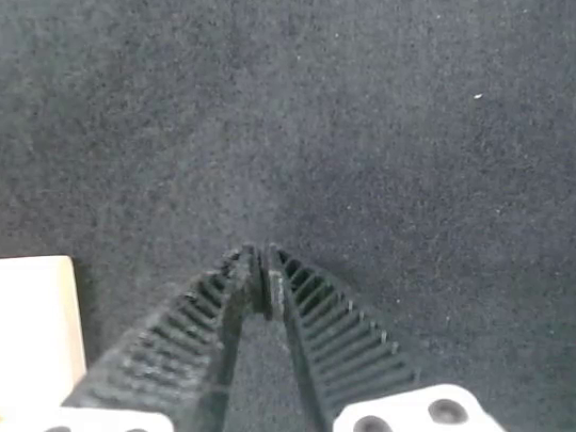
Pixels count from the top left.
<question>How far away does the counter at (390, 105) sit from the point where this was shot?</question>
<answer>133 mm</answer>
<question>How far away does pixel (368, 222) sit from the point where this was shot?</question>
<answer>137 mm</answer>
<question>How far away does pixel (308, 82) sit from the point where this was shot?</question>
<answer>133 mm</answer>
